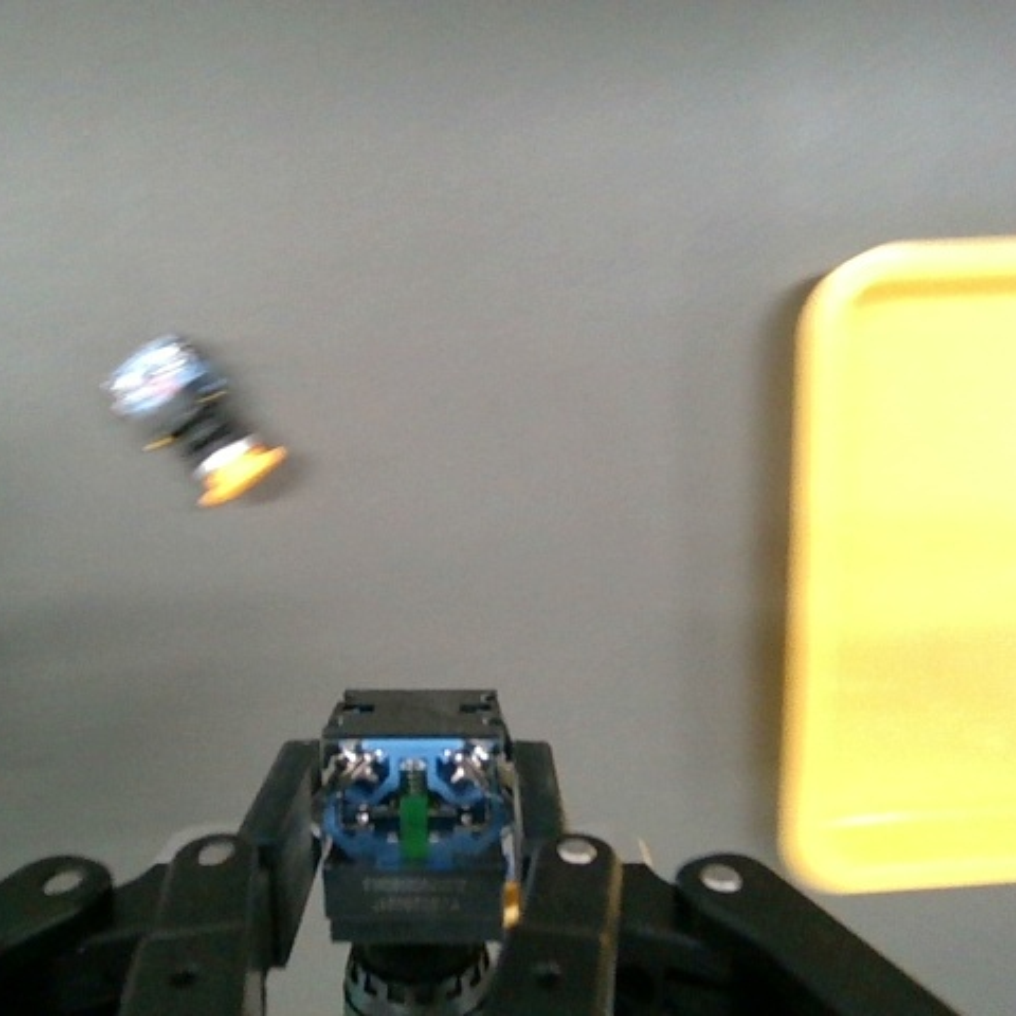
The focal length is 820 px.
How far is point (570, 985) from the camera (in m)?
0.085
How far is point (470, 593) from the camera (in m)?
0.425
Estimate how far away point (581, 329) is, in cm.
40.1
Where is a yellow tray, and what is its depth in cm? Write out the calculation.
Position in the image: (957, 640)
Edges: (952, 242), (952, 883)
Size in pixels = 883 - 242 = 641 px
Actual size ≈ 33.3 cm
Distance = focal length · actual size / size in pixels = 820 · 33.3 / 641 = 42.6 cm
